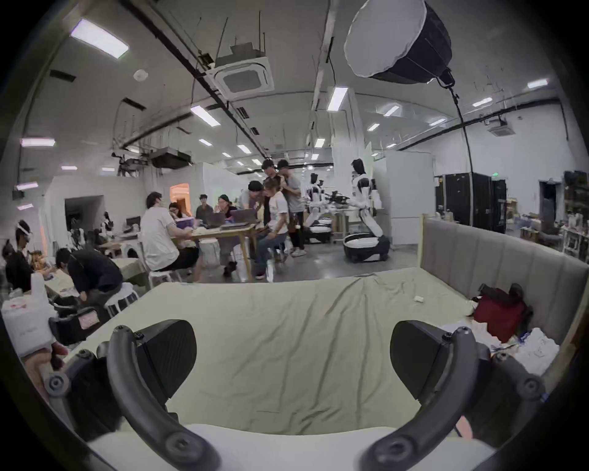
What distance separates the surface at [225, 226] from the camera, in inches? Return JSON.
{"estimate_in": 74.2}
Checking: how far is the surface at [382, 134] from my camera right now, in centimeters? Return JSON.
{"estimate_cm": 604.5}
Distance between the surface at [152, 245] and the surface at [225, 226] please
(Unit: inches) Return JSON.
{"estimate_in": 33.2}
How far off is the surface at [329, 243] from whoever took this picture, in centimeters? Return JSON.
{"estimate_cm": 375.1}
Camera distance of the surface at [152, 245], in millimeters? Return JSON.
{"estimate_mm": 1337}
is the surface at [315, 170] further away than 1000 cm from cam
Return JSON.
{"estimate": false}
